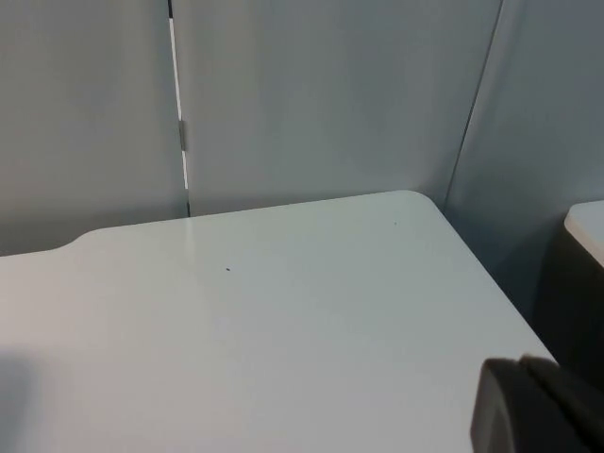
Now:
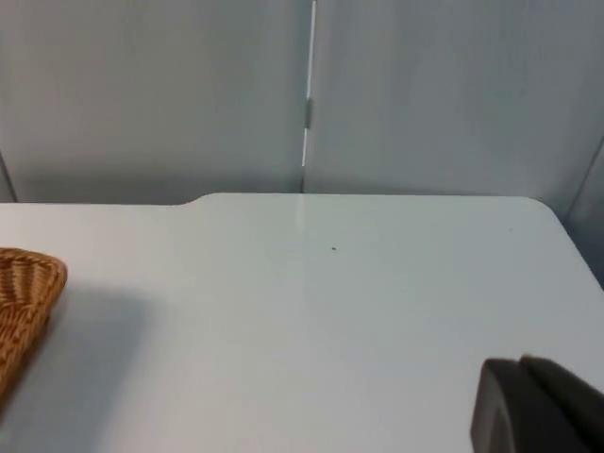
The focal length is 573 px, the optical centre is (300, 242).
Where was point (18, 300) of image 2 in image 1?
out of view
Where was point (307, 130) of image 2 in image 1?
[185, 153]
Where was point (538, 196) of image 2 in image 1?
[416, 187]
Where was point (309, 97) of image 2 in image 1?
[181, 119]
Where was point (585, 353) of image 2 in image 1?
[477, 329]
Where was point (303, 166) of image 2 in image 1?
[186, 189]
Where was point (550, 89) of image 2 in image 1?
[410, 85]
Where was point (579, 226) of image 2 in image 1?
[459, 209]
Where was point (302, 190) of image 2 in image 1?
[189, 213]
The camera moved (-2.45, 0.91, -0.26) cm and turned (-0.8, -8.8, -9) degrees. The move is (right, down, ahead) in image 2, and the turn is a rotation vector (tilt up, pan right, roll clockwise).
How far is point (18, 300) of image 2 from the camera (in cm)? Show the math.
Match in image 1: out of view, so can't triangulate
Estimated depth: about 61.1 cm
